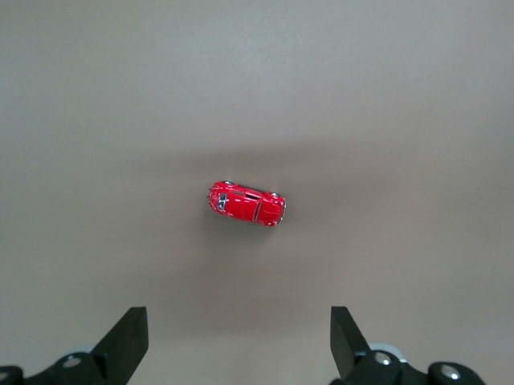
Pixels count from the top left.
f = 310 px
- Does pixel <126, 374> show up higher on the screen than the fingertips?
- no
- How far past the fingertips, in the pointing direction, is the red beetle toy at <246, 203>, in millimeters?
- around 246 millimeters
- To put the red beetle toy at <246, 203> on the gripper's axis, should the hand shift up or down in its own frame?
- up
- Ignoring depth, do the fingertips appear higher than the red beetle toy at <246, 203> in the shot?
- no
